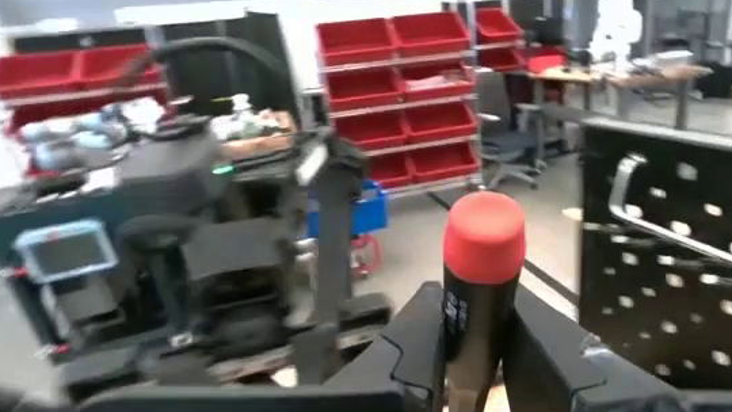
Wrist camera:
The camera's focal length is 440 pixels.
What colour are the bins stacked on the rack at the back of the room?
The bins on the rack are red.
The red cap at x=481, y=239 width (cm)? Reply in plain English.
Roughly 1.3 cm.
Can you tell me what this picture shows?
A gripper holds a dark cylindrical object with a rounded end in a cluttered workshop or lab with storage bins, a chair and various equipment.
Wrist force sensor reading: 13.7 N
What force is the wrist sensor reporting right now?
The wrist force sensor is reporting 13.7 N.
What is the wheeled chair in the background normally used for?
Sitting on
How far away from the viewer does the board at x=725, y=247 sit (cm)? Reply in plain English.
Depth: 16.7 cm.
